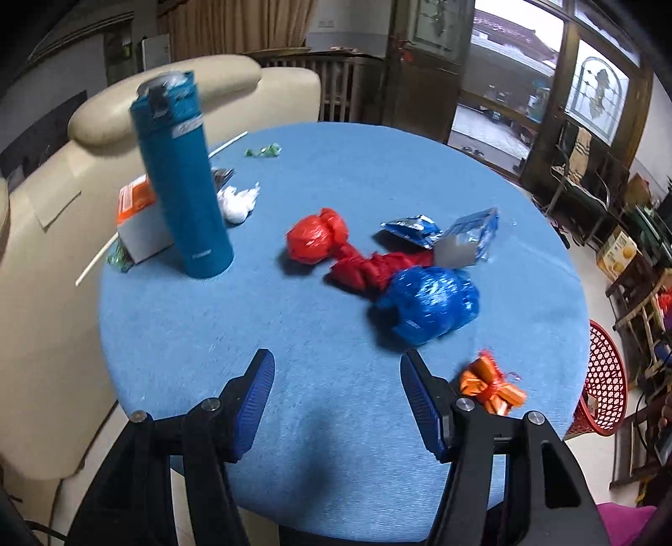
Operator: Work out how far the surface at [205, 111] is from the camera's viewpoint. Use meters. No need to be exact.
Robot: ~0.45 m
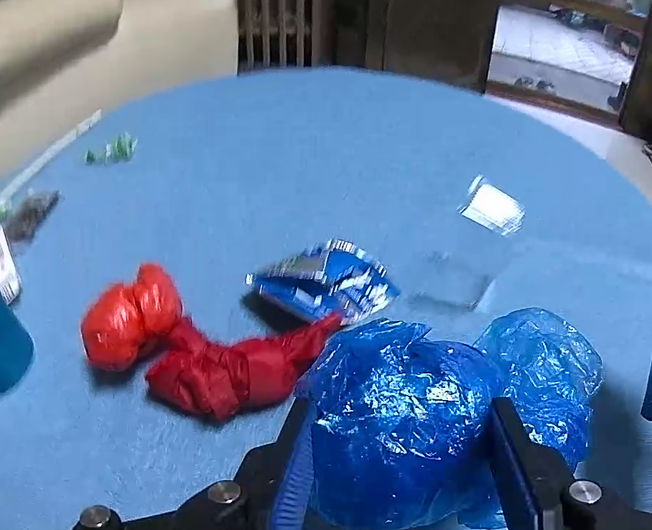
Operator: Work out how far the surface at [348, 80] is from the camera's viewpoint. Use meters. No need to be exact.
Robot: ~0.70 m
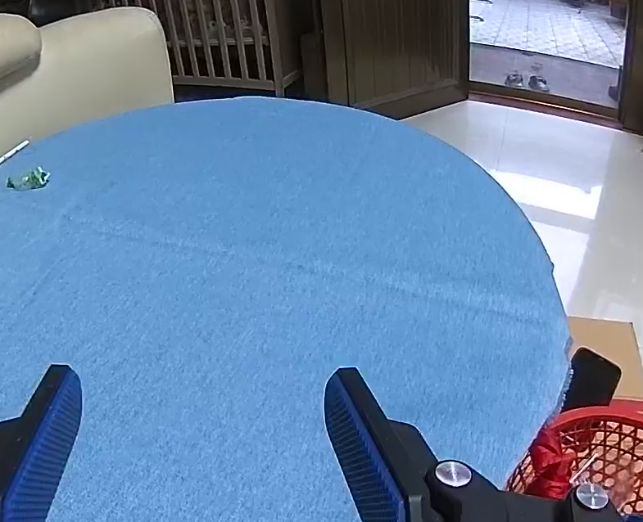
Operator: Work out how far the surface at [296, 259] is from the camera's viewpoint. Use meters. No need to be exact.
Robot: ~0.49 m
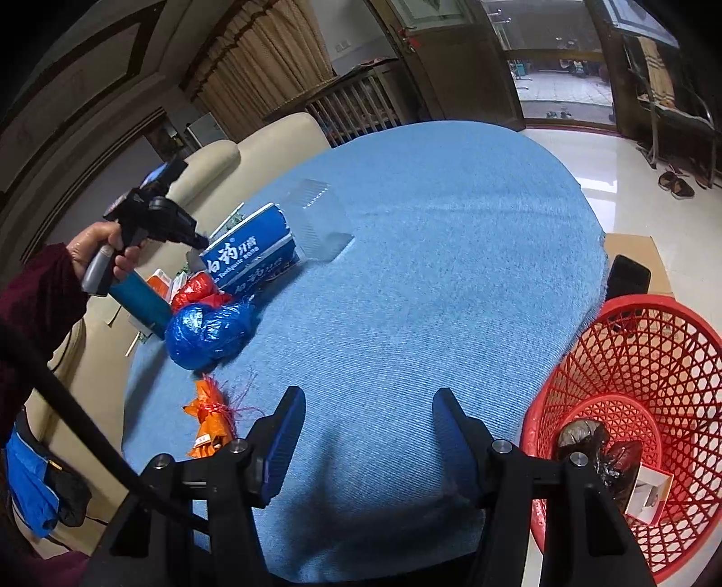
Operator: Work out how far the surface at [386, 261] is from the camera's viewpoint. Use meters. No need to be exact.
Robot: ~0.25 m
